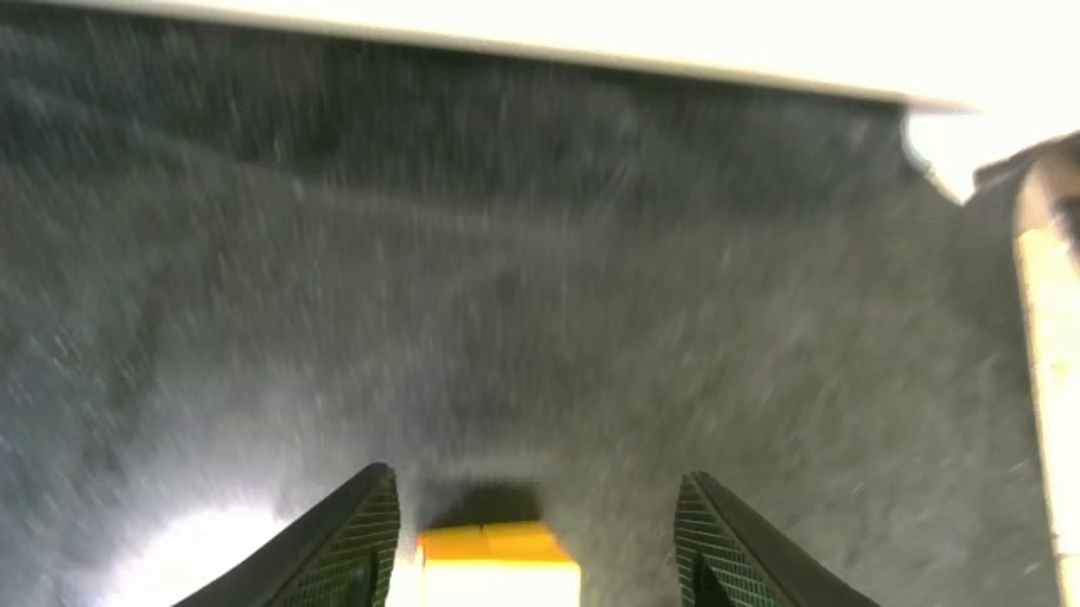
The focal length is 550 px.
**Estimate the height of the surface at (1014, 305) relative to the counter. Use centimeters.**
0.0

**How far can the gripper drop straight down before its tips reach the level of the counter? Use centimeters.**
13.0

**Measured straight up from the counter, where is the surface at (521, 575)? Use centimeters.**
4.9

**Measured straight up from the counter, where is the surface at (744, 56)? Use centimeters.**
7.7

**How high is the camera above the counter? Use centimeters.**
23.1

